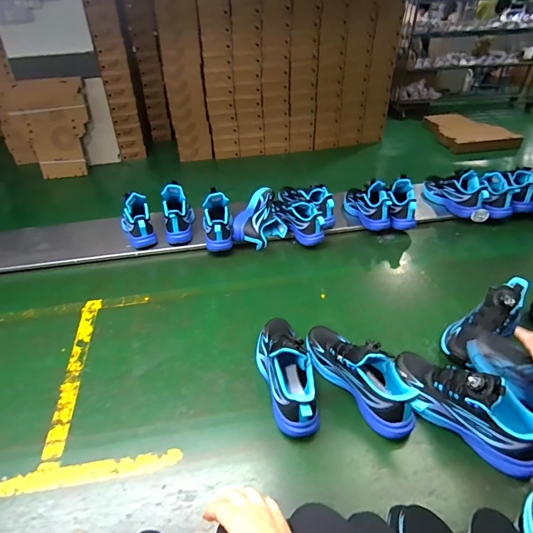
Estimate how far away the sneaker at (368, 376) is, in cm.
70.1
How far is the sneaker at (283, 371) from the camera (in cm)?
70.6
